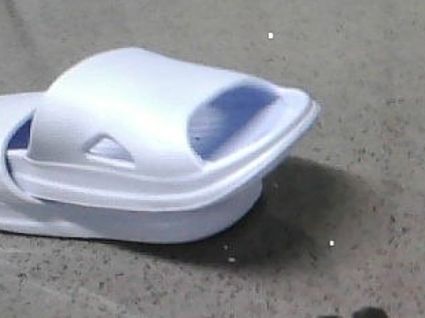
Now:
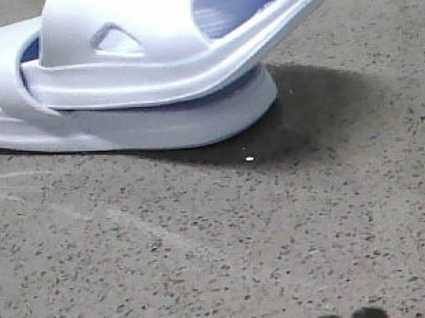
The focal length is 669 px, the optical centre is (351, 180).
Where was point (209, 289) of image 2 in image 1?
out of view
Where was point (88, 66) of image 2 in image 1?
[77, 167]
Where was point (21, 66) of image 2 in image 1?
[7, 154]
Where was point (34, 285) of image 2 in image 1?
out of view
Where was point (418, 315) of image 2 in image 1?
out of view
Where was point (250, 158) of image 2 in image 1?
[232, 259]
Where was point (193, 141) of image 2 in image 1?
[176, 239]
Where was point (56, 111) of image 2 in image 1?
[39, 200]
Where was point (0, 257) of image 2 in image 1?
out of view
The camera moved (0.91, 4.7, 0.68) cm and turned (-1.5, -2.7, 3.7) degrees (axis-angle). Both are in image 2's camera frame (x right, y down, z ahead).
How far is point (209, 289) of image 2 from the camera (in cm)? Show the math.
Match in image 1: out of view, so can't triangulate
Depth ≈ 27.7 cm
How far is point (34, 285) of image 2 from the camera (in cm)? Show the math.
Match in image 1: out of view, so can't triangulate
Depth ≈ 29.7 cm
